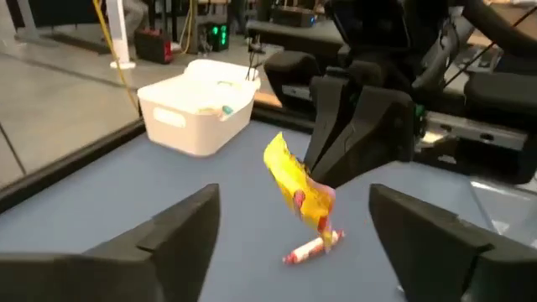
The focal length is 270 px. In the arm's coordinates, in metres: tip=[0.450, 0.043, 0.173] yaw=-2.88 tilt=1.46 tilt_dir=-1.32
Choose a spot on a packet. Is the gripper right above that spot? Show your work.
Packet: pixel (299, 192)
Spot straight below the gripper: below the image
Gap right in the image ≈ 0.006 m
Gap up in the image ≈ 0.027 m
Image right, in the arm's axes = (cos(yaw), sin(yaw)) = (cos(-2.88), sin(-2.88)) = (-0.966, -0.259)
Image up, in the arm's axes = (-sin(yaw), cos(yaw)) = (0.259, -0.966)
Move = gap right × image right + gap up × image up = 0.006 × (-0.966, -0.259) + 0.027 × (0.259, -0.966) = (0.001, -0.028) m
New position = tip + move = (0.450, 0.043) + (0.001, -0.028) = (0.451, 0.015) m
Distance to move = √(0.001² + (-0.028)²) = 0.028 m
Lined up (within 0.02 m)? 0.028 ≥ 0.02, so no
